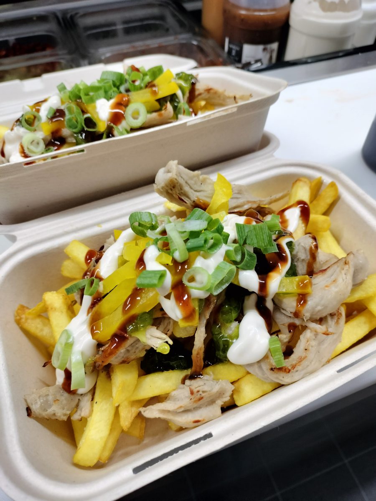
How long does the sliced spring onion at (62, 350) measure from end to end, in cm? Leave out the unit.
2.2
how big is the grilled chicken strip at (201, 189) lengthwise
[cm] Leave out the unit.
8.0
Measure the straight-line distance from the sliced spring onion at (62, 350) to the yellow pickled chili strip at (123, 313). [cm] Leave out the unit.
4.1
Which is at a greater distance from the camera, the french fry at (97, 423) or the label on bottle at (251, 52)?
label on bottle
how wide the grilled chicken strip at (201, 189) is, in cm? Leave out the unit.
2.0
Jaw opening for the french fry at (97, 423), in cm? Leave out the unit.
1.3
